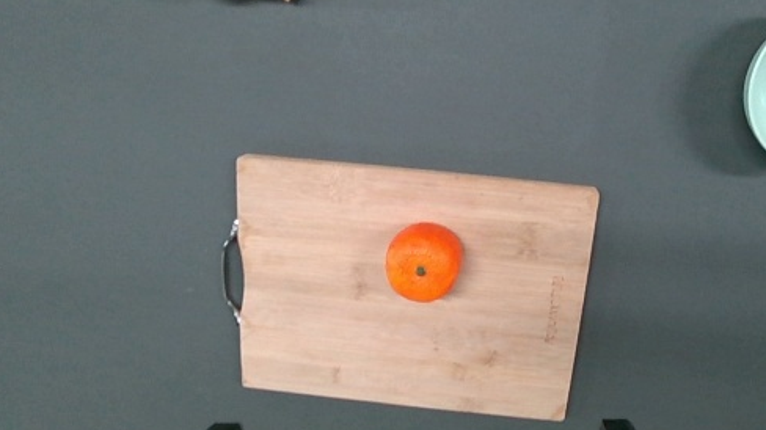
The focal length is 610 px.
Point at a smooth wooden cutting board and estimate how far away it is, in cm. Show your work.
Location: (333, 317)
Edge pixels: (244, 271), (583, 305)
Size in pixels = sqrt((583 - 244)^2 + (305 - 271)^2) = 341 px
Physical size ≈ 32.8 cm
Depth = focal length * physical size / size in pixels = 610 * 32.8 / 341 = 58.7 cm
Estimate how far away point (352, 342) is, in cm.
60.3
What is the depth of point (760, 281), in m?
0.575
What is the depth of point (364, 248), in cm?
57.5
